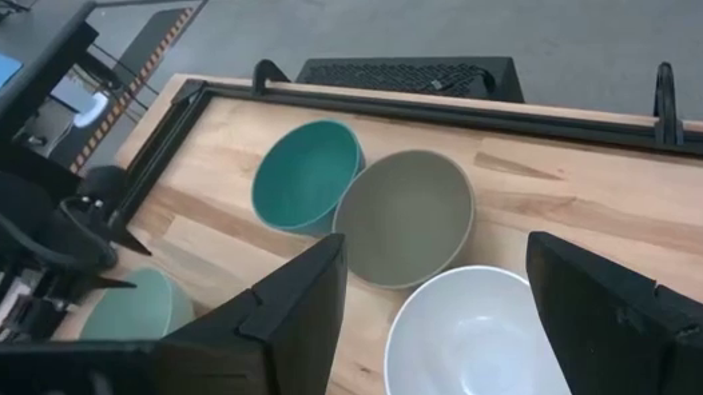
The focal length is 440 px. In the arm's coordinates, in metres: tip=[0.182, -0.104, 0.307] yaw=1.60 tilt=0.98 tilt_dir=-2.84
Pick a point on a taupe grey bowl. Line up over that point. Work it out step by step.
Taupe grey bowl: pixel (404, 215)
Spot straight below the gripper: (551, 386)
Error right in the image ~ -0.123 m
Error up in the image ~ 0.177 m
Image right, in the arm's axes = (cos(yaw), sin(yaw)) = (cos(1.60), sin(1.60)) = (-0.029, 1.000)
Image up, in the arm's axes = (-sin(yaw), cos(yaw)) = (-1.000, -0.029)
Move = error right * image right + error up * image up = -0.123 * (-0.029, 1.000) + 0.177 * (-1.000, -0.029) = (-0.173, -0.128) m
Goal = tip + move = (0.182, -0.104) + (-0.173, -0.128) = (0.009, -0.232) m
Length of the move = sqrt((-0.173)**2 + (-0.128)**2) = 0.215 m
Lined up to begin with (within 0.02 m)? 0.215 >= 0.02, so no
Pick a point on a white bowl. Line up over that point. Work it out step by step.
White bowl: pixel (469, 356)
Spot straight below the gripper: (551, 386)
Error right in the image ~ -0.067 m
Error up in the image ~ 0.029 m
Image right, in the arm's axes = (cos(yaw), sin(yaw)) = (cos(1.60), sin(1.60)) = (-0.029, 1.000)
Image up, in the arm's axes = (-sin(yaw), cos(yaw)) = (-1.000, -0.029)
Move = error right * image right + error up * image up = -0.067 * (-0.029, 1.000) + 0.029 * (-1.000, -0.029) = (-0.027, -0.068) m
Goal = tip + move = (0.182, -0.104) + (-0.027, -0.068) = (0.155, -0.172) m
Length of the move = sqrt((-0.027)**2 + (-0.068)**2) = 0.073 m
Lined up to begin with (within 0.02 m)? 0.073 >= 0.02, so no
